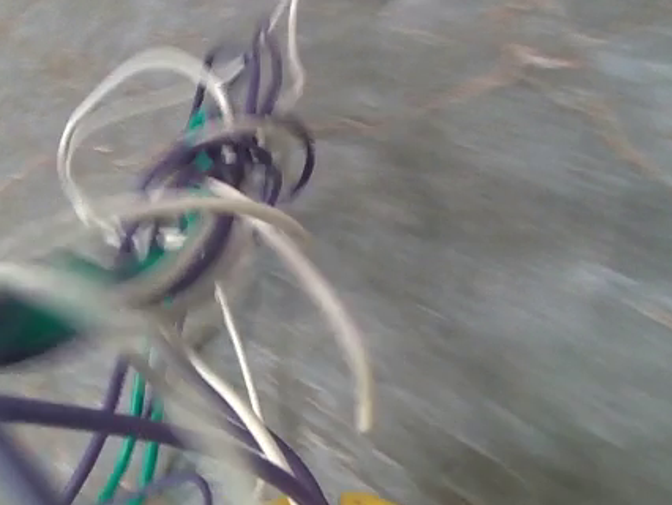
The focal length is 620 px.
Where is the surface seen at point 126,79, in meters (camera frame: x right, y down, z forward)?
(-0.081, -0.066, 0.241)

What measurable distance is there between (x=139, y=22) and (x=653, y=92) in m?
0.22

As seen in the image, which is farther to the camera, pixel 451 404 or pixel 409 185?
pixel 409 185

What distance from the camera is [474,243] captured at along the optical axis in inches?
4.73

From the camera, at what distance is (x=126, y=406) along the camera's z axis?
166mm

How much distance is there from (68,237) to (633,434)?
0.20 m

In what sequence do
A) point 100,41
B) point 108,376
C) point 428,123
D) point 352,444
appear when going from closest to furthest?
1. point 352,444
2. point 428,123
3. point 108,376
4. point 100,41

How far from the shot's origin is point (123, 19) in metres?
0.28

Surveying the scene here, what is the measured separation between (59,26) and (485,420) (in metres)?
0.31

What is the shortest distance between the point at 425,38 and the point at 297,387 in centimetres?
8.9

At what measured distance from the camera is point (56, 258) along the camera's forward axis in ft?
0.73

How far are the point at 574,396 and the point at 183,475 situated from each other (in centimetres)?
9.1

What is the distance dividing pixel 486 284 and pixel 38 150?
232mm

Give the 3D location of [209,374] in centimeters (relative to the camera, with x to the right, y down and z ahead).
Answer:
(-3.0, 2.9, 14.5)

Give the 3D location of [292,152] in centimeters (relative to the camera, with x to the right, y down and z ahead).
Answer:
(-1.2, -2.6, 16.5)

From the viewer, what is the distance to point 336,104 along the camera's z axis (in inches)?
6.40

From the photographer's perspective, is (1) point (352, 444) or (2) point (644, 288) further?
(1) point (352, 444)

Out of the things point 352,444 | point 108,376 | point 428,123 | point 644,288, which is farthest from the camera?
point 108,376

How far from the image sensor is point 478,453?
0.10 metres

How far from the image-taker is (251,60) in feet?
0.64

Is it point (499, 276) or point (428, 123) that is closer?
point (499, 276)

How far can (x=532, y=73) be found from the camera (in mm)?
129

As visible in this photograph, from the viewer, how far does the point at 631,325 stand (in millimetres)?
96
